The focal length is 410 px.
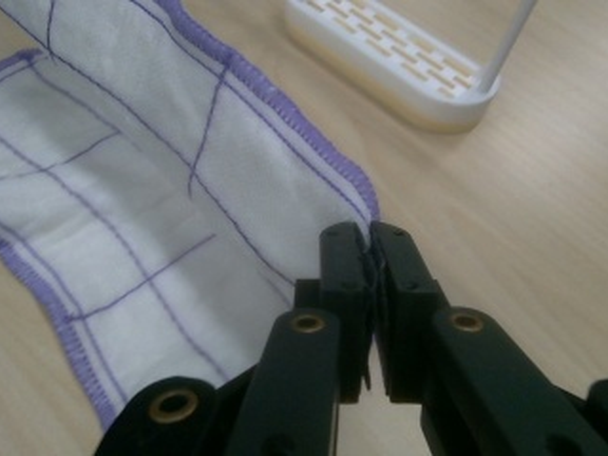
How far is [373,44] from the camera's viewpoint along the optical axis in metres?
0.280

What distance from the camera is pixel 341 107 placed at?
26.4 cm

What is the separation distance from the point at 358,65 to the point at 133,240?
173 millimetres

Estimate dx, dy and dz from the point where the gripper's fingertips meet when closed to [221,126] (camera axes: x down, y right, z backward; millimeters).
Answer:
(-49, -46, -53)

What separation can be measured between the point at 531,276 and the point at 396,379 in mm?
166

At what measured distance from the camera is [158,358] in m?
0.179

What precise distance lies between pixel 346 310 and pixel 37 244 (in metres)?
0.184

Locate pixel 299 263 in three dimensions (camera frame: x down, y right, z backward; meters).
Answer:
(0.014, -0.002, -0.160)

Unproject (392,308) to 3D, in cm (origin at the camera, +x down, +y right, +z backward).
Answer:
(1.6, 1.7, -7.9)

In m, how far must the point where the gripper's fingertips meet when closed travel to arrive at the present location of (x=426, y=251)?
0.114

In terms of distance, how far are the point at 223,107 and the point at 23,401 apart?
142 mm

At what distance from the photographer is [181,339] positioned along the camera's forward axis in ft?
0.603

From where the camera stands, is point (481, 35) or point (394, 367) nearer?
point (394, 367)

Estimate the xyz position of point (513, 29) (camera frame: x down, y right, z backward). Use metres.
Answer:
(-0.104, 0.111, -0.211)

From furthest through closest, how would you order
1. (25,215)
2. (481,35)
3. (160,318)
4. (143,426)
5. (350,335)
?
(481,35) > (25,215) > (160,318) > (350,335) > (143,426)

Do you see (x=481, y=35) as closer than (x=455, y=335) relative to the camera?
No

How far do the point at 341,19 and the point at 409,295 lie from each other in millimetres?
270

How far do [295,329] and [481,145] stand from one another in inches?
9.02

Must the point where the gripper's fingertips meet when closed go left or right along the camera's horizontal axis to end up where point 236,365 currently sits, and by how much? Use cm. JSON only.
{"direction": "left", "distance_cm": 4.3}

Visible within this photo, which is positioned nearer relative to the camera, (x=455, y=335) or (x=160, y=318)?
(x=455, y=335)

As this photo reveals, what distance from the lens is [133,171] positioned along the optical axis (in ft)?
0.743

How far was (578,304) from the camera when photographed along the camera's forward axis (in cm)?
20.3

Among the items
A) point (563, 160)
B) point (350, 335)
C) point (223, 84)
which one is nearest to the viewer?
point (350, 335)

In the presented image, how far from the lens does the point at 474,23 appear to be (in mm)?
322

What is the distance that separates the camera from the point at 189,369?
178 millimetres

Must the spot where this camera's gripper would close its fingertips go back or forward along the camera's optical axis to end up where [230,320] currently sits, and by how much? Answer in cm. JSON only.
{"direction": "forward", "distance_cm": 7.7}

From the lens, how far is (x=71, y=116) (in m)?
0.243
